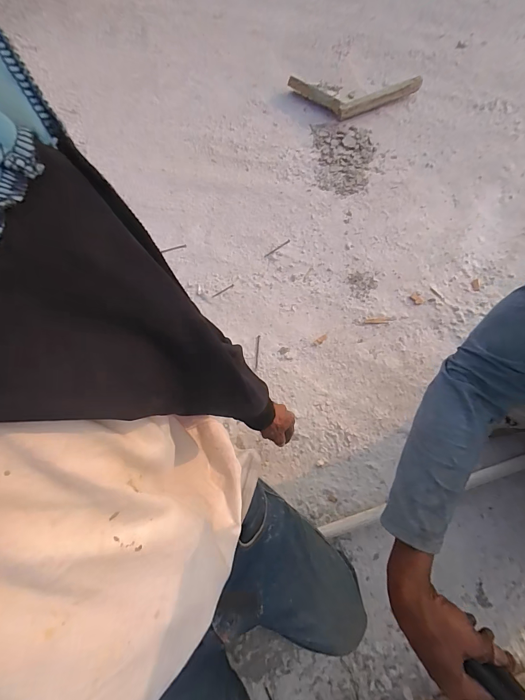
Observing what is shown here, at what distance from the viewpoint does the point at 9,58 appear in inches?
4.68

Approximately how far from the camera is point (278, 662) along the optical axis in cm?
63.9

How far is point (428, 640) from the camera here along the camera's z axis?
0.35 m

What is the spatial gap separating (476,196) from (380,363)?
2.525 feet

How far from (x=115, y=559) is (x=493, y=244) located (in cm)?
129.5

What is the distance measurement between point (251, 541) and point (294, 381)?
0.46 metres

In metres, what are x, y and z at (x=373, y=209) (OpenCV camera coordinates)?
(0.387, -0.490, 1.142)

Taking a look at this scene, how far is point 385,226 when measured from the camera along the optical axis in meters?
1.11

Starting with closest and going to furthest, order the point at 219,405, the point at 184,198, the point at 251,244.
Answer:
1. the point at 219,405
2. the point at 251,244
3. the point at 184,198

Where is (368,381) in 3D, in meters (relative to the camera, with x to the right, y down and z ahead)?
(0.285, 0.084, 0.880)

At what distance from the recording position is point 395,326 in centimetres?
95.0

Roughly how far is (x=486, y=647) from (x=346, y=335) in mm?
687

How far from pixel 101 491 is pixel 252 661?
2.416 feet

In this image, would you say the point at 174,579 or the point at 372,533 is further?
the point at 372,533

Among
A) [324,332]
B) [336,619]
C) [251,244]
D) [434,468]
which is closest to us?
[434,468]

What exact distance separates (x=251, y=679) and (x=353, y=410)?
0.58 metres

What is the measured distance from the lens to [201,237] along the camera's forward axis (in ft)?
3.83

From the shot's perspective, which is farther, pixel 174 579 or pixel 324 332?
pixel 324 332

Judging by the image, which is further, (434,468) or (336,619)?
(336,619)

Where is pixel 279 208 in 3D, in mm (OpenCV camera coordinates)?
(62, -515, 1191)

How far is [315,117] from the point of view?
4.685ft

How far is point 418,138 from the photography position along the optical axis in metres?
1.30

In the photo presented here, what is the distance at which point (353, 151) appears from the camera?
4.237 feet
